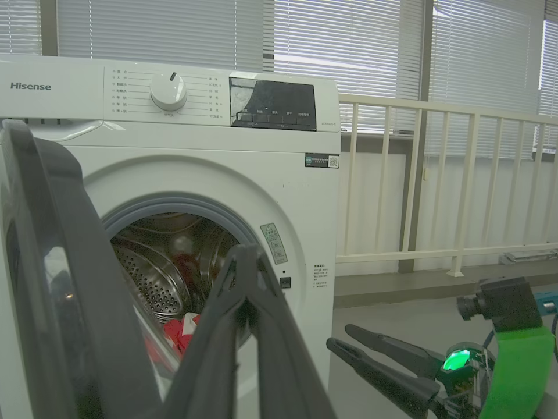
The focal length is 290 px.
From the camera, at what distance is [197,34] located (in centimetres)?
127.9

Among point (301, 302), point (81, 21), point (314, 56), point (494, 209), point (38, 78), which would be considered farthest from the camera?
point (494, 209)

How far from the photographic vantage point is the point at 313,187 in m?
0.505

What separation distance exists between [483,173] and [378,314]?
1.132 meters

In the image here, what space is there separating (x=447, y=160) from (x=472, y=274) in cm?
69.9

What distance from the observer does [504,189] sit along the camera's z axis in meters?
1.852

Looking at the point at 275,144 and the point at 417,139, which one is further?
the point at 417,139

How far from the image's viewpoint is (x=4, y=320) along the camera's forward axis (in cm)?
37.7

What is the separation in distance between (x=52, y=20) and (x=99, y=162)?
113.7 centimetres

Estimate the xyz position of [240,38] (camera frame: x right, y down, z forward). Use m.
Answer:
(-0.178, -0.805, 1.349)

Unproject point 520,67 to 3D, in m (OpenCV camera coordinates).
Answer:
(1.558, -0.919, 1.912)

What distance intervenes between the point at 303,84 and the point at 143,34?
42.50 inches

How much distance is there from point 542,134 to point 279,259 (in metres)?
2.198

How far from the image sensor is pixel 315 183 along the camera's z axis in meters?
0.506

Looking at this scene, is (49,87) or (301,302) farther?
(301,302)

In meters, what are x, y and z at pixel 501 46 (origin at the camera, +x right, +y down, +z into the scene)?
(1.393, -1.021, 1.852)

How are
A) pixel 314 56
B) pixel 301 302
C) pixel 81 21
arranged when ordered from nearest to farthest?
pixel 301 302 < pixel 81 21 < pixel 314 56

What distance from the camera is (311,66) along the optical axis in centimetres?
148.7

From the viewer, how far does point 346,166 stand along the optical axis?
156.9 cm

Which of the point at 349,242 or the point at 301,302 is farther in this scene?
the point at 349,242

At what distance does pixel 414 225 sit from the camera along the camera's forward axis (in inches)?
69.68

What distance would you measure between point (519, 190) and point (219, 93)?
2.166 m

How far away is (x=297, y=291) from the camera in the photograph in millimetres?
533
